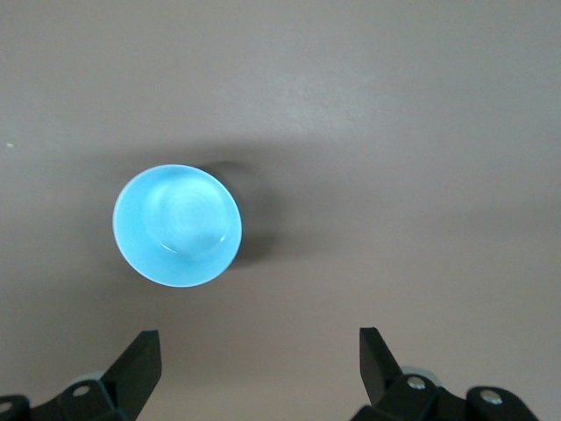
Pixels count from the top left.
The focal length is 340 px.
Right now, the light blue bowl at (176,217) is 23 centimeters from the gripper tips.
